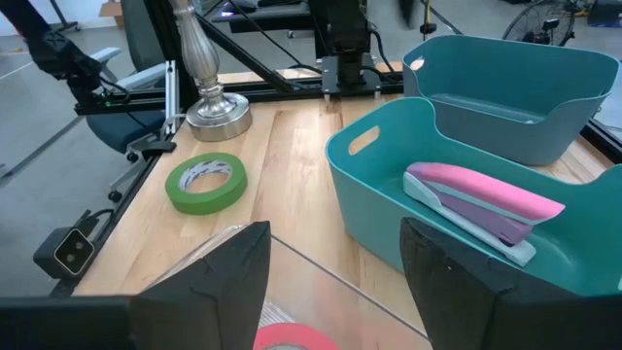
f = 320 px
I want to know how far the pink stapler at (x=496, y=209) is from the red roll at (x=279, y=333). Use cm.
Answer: 25
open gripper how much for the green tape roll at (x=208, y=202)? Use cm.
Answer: 11
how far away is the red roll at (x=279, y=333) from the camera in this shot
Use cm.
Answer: 28
